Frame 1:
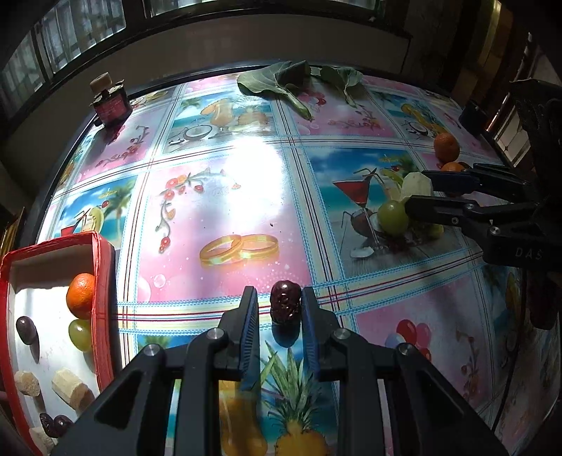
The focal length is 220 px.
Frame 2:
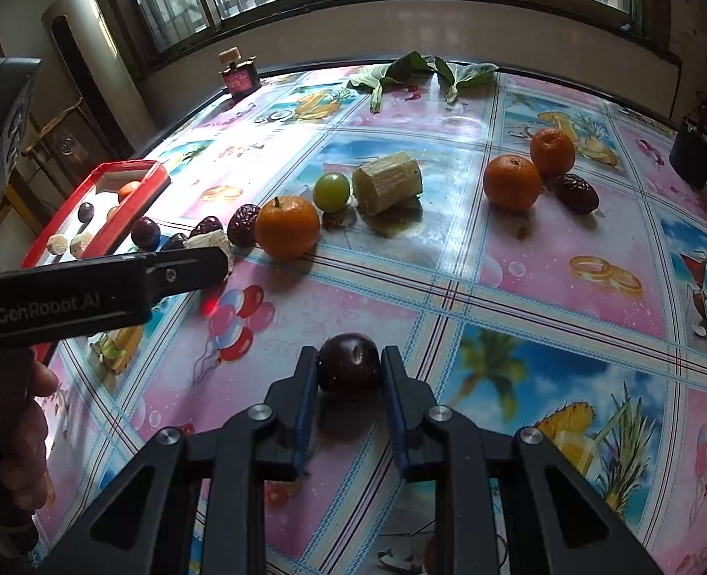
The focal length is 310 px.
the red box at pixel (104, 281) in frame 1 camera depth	11.2 centimeters
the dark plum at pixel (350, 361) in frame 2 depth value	11.2 centimeters
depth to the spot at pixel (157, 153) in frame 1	19.3 centimeters
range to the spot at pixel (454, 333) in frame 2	13.2 centimeters
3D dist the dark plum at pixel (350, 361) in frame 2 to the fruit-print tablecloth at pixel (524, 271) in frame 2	10.2 centimeters
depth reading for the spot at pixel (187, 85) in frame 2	121.9 centimeters
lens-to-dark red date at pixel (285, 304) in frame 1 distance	11.3 centimeters
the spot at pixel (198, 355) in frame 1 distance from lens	6.3 centimeters
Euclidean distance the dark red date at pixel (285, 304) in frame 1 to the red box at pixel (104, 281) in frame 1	12.5 centimeters
